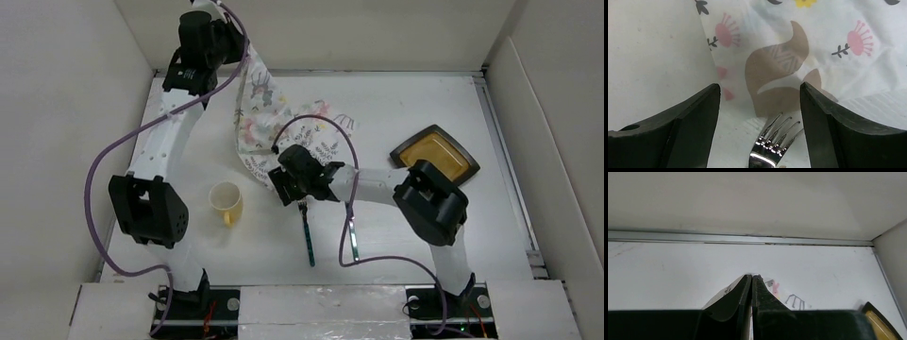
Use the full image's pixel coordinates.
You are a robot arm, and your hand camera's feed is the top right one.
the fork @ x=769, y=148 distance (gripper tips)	5.6 centimeters.
